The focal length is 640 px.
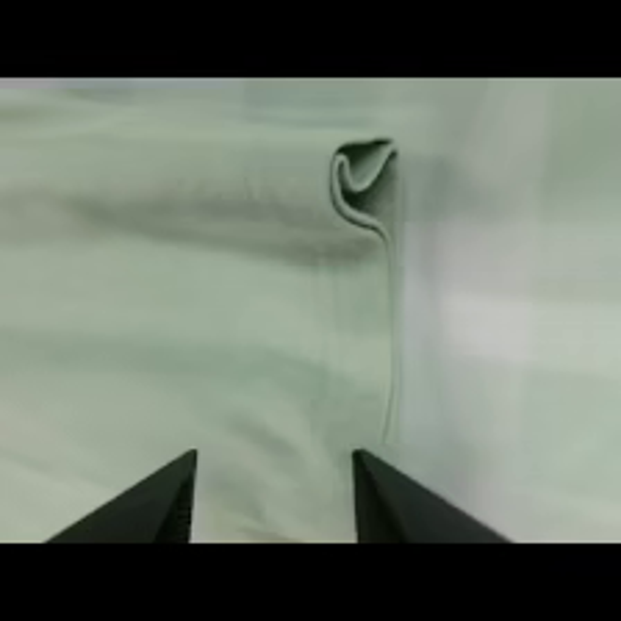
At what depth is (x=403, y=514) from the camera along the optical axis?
14.9cm

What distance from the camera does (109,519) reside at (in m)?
0.14

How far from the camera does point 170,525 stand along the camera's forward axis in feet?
0.52

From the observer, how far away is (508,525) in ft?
0.70

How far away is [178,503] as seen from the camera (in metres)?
0.17

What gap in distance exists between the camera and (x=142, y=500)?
0.499 ft

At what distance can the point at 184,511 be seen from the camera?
6.89 inches

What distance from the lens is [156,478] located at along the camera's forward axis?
0.547ft
